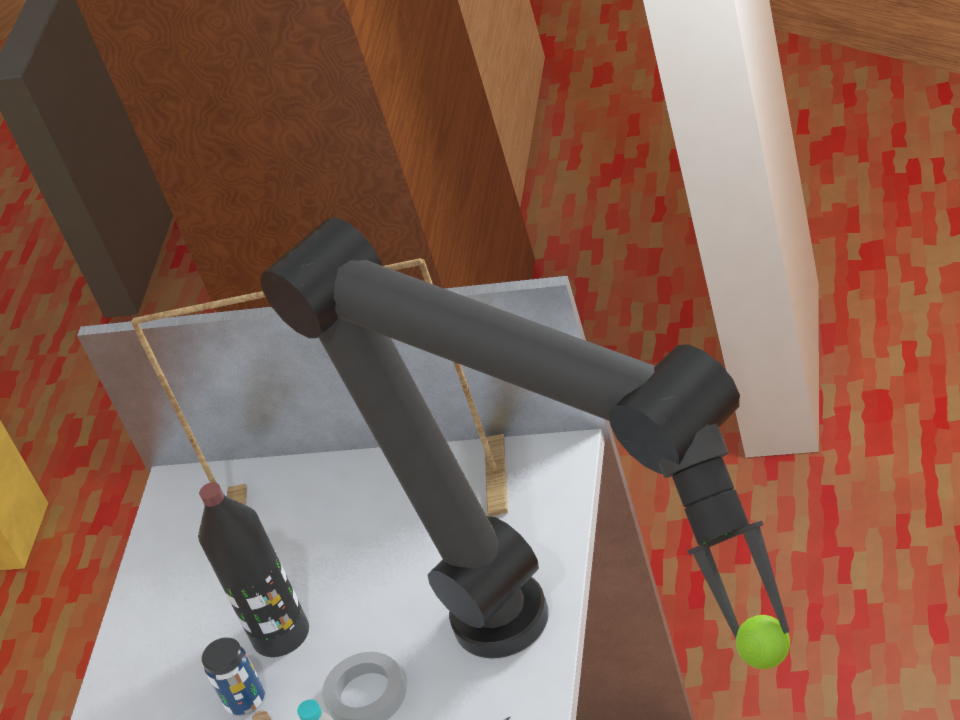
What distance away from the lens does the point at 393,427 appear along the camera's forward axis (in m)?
2.54

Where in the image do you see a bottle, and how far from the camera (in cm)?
(251, 574), 273.1 cm

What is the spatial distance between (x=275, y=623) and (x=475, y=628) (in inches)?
11.35

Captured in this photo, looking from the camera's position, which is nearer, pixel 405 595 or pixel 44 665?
pixel 405 595

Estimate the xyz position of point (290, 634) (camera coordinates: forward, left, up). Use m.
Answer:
(2.830, 0.271, -0.393)

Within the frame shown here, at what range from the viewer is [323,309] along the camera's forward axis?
94.87 inches

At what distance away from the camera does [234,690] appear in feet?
9.00

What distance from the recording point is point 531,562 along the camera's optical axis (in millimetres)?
2707

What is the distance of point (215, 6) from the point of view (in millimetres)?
3391

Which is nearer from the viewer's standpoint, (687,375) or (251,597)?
(687,375)

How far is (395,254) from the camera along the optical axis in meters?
3.74

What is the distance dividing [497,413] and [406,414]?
50.4cm

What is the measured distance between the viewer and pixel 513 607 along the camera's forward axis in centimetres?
273.2

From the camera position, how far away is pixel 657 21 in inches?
128.59

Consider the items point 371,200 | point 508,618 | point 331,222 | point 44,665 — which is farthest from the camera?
point 44,665

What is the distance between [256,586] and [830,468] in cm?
152.8

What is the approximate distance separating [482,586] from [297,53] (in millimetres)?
1187

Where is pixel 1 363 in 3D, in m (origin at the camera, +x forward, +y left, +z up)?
(4.794, 1.160, -0.008)
